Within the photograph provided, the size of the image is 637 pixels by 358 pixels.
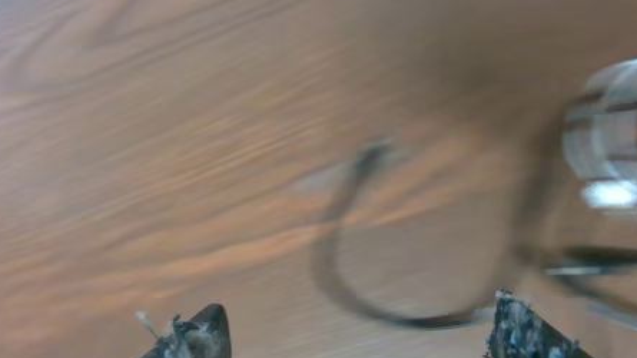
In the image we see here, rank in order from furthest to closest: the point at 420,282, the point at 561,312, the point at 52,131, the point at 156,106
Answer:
the point at 52,131 → the point at 156,106 → the point at 420,282 → the point at 561,312

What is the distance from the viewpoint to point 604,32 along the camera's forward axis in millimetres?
286

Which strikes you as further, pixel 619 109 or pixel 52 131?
pixel 52 131

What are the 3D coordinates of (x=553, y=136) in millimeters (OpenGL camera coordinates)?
(149, 27, -284)

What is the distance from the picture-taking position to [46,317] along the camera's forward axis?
0.395m

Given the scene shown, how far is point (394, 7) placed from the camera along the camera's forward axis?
0.343 meters

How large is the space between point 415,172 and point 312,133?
8.3cm

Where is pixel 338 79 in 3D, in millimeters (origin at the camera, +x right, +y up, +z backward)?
(16, 74, -347)

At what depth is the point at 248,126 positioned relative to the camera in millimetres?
366

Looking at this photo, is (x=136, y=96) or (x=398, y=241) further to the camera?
(x=136, y=96)

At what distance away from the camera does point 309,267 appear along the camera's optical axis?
32.4cm

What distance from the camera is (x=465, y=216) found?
293 mm

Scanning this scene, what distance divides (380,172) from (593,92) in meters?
0.145

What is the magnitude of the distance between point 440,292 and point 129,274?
24.2 centimetres

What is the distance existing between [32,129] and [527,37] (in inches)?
17.03

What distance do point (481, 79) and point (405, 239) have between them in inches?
4.72

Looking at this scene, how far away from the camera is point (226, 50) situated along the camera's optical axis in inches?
15.32

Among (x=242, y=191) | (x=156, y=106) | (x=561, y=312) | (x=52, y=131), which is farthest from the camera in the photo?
(x=52, y=131)

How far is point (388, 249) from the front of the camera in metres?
0.307

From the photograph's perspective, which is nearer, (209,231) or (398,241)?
(398,241)

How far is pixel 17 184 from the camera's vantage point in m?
0.440

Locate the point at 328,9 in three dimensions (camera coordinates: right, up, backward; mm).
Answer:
(9, 132, -363)

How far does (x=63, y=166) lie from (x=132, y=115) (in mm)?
80
